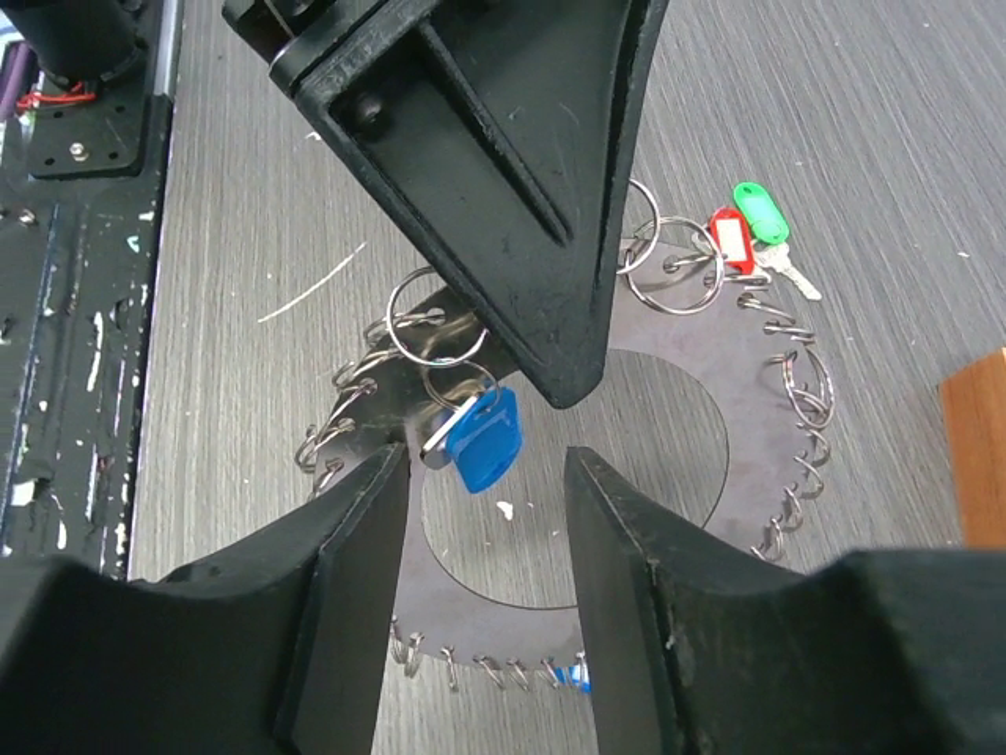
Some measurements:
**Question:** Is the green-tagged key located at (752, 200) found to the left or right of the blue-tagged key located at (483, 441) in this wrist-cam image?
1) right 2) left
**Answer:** 1)

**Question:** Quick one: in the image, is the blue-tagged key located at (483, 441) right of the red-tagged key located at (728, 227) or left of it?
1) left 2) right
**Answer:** 1)

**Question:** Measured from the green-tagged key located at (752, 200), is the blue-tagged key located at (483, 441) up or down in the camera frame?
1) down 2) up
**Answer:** 1)

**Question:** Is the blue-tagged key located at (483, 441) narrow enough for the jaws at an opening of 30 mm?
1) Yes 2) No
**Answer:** 1)

